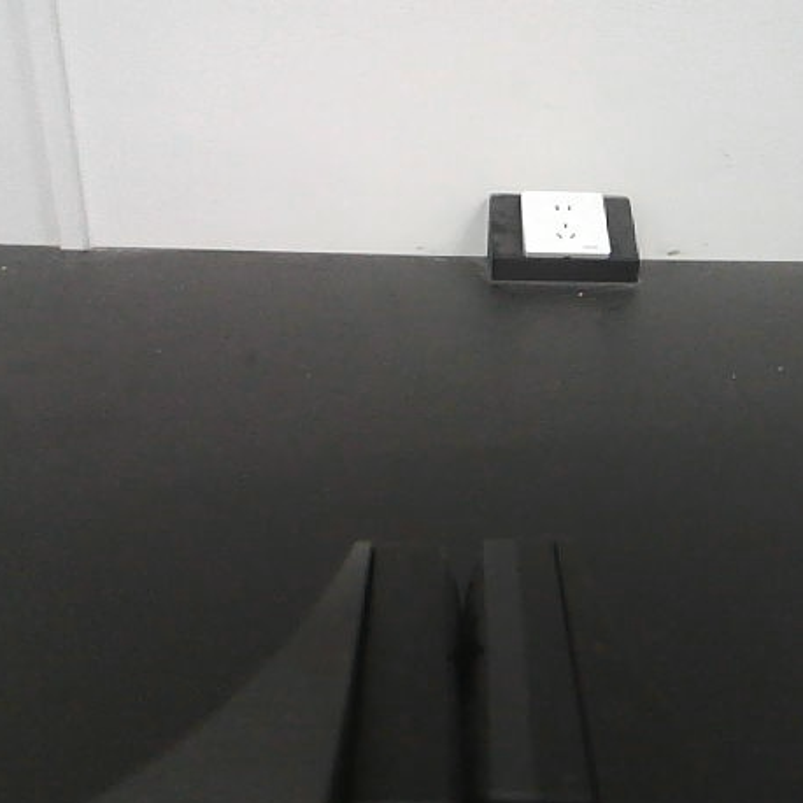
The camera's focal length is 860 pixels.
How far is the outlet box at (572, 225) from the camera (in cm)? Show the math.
Physical span ≈ 8.2 cm
Endpoints: (523, 225), (605, 225)
Apparent span = 605 - 523 = 82 px
Depth = focal length · physical span / apparent span = 860 · 8.2 / 82 = 86.0 cm
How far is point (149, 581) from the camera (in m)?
0.399
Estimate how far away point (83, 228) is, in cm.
88.8
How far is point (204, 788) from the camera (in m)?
0.071
